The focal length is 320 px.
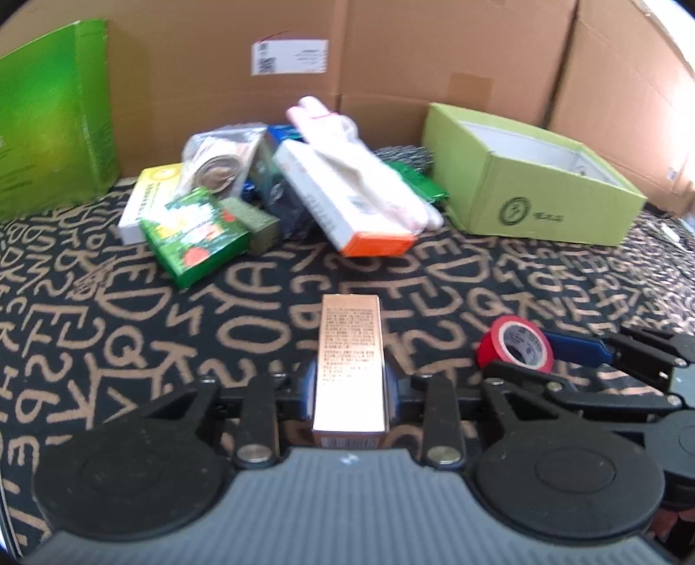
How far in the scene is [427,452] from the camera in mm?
61

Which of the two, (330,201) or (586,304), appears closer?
(330,201)

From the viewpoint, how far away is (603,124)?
412 millimetres

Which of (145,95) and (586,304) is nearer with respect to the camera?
(586,304)

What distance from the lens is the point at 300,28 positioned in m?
0.27

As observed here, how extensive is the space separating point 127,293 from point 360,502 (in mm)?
221

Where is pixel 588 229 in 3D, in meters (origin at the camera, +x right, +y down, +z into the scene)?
(0.295, -0.066, 0.316)

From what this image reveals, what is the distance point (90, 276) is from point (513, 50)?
55.3 centimetres

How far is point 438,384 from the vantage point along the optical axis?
0.09 metres

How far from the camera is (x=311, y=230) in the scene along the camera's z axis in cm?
25.6

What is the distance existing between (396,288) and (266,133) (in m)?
0.20

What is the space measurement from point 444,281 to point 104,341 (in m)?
0.25

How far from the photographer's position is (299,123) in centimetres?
26.9

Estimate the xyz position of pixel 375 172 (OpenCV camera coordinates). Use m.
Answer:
(0.020, -0.084, 0.235)

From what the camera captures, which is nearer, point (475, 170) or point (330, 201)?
point (330, 201)

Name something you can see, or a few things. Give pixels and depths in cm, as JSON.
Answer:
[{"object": "woven cloth", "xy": [130, 330], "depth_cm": 17.2}]

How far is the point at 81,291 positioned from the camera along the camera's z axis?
0.609 ft

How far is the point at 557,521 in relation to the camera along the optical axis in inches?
1.37
